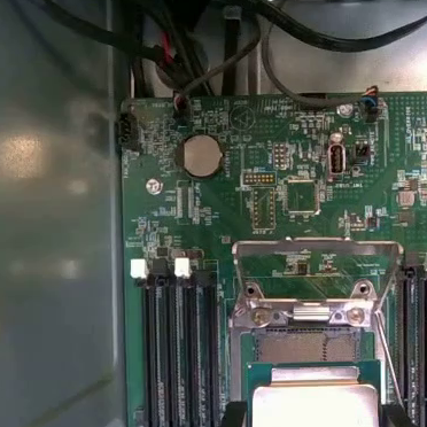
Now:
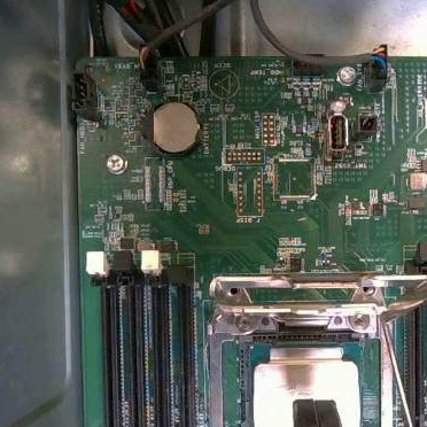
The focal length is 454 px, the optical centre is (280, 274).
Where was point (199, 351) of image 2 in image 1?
[221, 341]
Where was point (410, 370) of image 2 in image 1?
[400, 359]
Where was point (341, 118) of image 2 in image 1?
[339, 147]
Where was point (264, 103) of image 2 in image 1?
[276, 134]
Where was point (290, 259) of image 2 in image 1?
[298, 265]
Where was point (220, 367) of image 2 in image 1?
[239, 355]
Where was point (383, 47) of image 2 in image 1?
[374, 87]
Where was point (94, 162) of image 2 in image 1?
[136, 184]
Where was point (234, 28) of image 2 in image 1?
[251, 72]
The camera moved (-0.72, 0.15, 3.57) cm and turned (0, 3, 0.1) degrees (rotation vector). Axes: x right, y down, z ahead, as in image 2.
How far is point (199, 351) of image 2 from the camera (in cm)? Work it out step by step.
Match in image 1: (221, 341)
Lens distortion: small
With the camera's turn undone = (221, 341) rotated by (0, -3, -0.1) degrees = (197, 342)
Shift in y = 342 - 351 = -9 px, too small to triangulate
Estimated depth ≈ 18.7 cm
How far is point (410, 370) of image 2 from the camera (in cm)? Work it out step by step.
Match in image 1: (400, 359)
Lens distortion: small
With the camera's turn undone = (400, 359) rotated by (0, -3, -0.1) degrees = (375, 358)
Shift in x = 375 - 410 = -35 px
Pixels from centre = 375 - 280 = 95 px
Depth = (focal length × move right - pixels from centre × move ahead) / shift = (454 × (-0.72) - 95 × 3.57) / (-35) = (-326.88 - 339.15) / (-35) = -666.03 / (-35) = 19.0 cm
